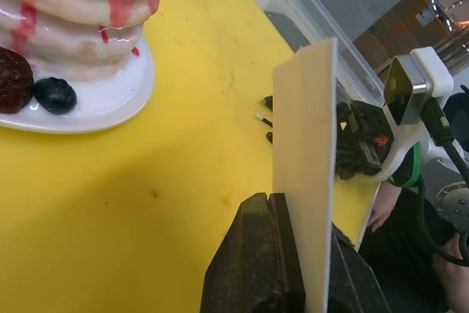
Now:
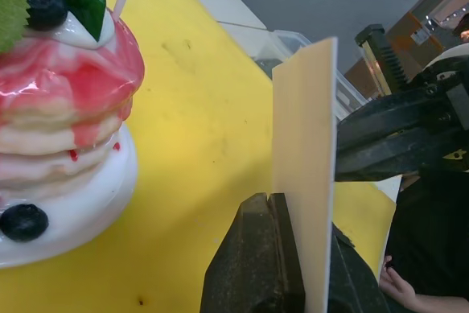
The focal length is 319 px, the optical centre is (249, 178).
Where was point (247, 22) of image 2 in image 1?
out of view
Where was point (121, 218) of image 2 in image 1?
[138, 119]
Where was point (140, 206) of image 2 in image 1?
[155, 113]
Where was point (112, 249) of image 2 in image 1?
[130, 143]
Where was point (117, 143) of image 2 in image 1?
[136, 49]
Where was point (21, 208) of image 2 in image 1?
[53, 80]
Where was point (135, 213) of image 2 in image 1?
[151, 118]
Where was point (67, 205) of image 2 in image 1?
[92, 91]
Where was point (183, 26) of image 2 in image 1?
out of view
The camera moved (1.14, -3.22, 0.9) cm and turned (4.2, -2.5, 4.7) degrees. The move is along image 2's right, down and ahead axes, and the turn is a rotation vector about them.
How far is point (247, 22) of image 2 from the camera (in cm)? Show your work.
Match in image 1: out of view, so can't triangulate
Depth: about 52.2 cm
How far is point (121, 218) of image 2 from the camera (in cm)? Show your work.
Match in image 1: (138, 119)
Lens distortion: small
Without the rotation = (138, 119) rotated by (-4.2, 2.5, -4.7) degrees = (151, 152)
Parallax in y = 152 - 218 = -66 px
Pixels from centre = 152 - 178 = -26 px
Depth = (focal length * move down - pixels from centre * move ahead) / parallax = (319 * (-3.22) - (-26) * 0.9) / (-66) = (-1027.18 - (-23.4)) / (-66) = -1003.78 / (-66) = 15.2 cm
